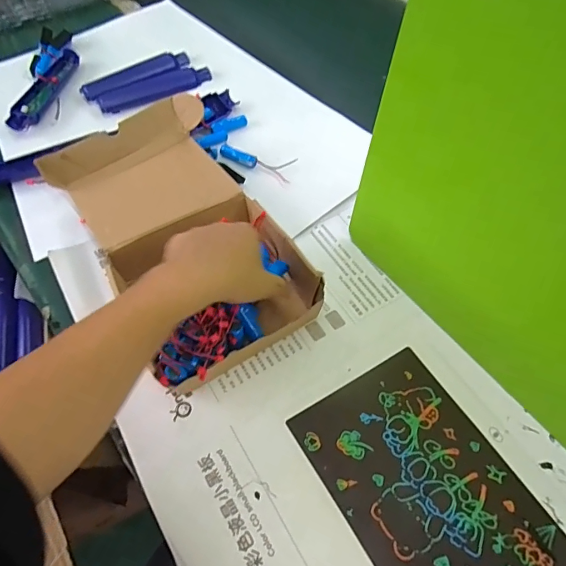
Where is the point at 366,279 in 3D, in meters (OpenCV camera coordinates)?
(0.092, -0.003, 0.487)

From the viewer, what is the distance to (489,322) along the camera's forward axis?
1.722 feet

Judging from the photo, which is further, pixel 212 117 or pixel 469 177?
pixel 212 117

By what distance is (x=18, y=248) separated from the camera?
48.6 centimetres

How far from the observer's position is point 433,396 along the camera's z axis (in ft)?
1.361

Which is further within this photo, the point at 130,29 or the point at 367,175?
the point at 130,29

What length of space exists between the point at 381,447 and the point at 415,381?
0.073m

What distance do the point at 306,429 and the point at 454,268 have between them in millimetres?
290

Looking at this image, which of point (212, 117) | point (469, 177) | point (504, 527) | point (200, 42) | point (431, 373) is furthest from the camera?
point (200, 42)

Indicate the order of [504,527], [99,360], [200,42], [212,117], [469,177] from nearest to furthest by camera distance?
[99,360], [504,527], [469,177], [212,117], [200,42]

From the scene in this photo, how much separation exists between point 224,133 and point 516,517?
524 mm

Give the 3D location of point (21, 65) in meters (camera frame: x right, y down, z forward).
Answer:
(-0.378, -0.314, 0.638)

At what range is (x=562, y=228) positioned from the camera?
1.597 ft

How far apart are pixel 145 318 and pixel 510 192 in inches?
17.46

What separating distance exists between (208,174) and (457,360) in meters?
0.333

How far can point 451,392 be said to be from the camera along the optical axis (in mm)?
418

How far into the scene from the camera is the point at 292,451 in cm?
38.5

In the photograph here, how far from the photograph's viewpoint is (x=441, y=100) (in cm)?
53.1

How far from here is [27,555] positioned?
26.8cm

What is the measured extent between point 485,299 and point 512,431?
17.9 cm

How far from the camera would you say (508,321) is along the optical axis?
0.513m

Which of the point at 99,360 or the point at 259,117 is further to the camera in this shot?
the point at 259,117

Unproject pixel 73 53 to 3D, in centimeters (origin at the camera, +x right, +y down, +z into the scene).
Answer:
(-31.1, -34.1, 65.7)
